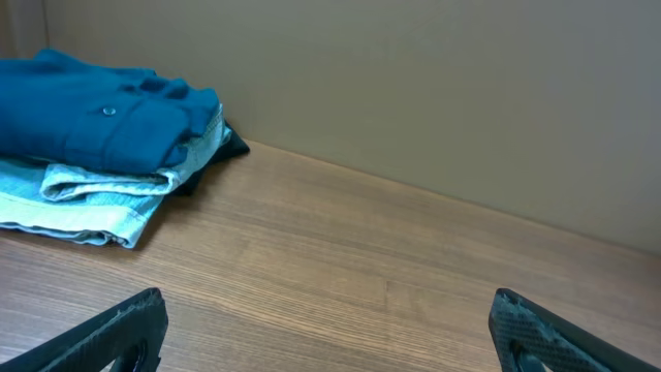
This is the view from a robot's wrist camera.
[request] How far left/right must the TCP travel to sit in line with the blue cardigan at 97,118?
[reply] 24.2 centimeters to the left
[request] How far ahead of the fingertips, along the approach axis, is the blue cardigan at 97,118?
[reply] 27.0 centimeters
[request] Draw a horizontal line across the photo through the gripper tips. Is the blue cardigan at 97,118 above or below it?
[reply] above
